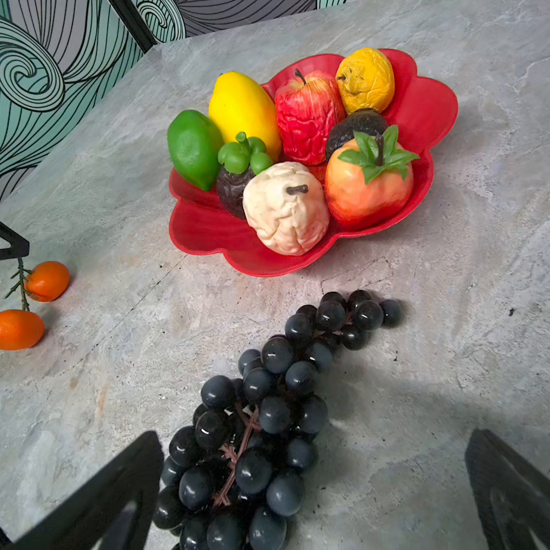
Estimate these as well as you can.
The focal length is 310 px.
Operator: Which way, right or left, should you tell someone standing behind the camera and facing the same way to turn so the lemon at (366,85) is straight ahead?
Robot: Right
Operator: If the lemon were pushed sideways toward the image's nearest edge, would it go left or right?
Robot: Right
